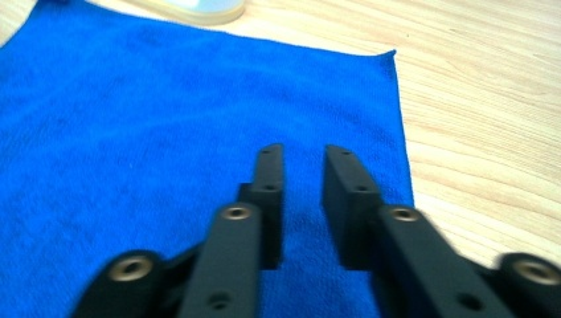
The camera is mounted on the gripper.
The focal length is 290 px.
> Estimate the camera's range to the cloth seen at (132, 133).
around 17.0cm
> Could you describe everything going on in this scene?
A bright blue cloth is spread over a surface with a light wood grain. The two dark jaws of a gripper reach in from the bottom, held slightly apart above the cloth. At the top edge, part of a pale, rounded object is just visible.
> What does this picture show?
It shows a dark two-jawed gripper over a blue cloth laid on a light wood-grain surface, with part of a pale rounded object at the top edge.
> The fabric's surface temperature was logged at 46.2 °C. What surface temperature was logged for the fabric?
The fabric's surface temperature was logged at 46.2 °C.
